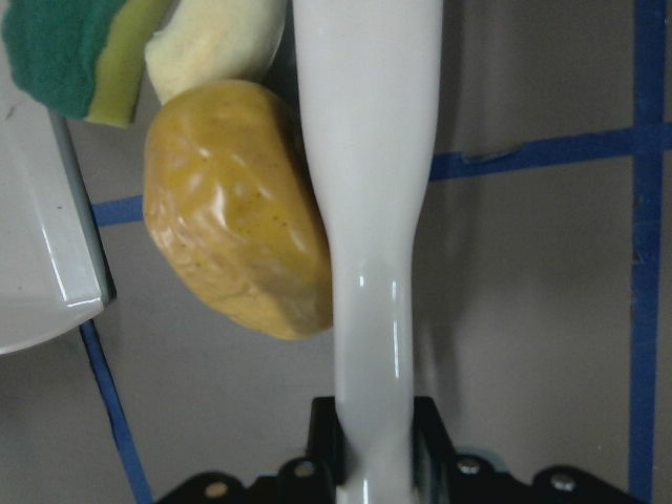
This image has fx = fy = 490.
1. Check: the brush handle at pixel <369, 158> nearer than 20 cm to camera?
yes
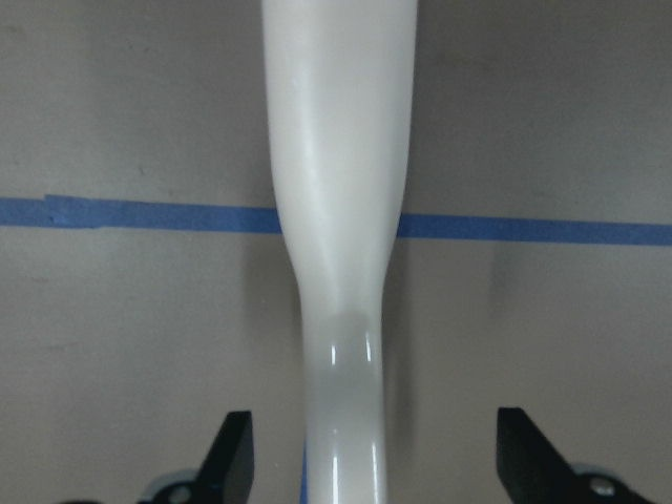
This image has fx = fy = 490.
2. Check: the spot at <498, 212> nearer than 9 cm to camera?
no
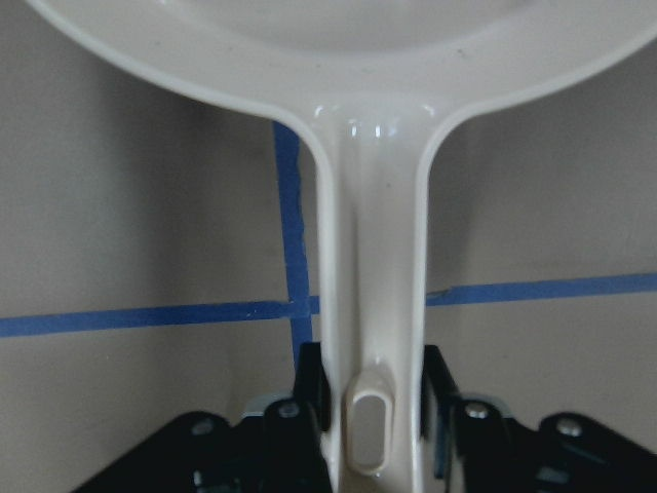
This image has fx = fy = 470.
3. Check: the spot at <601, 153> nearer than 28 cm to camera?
yes
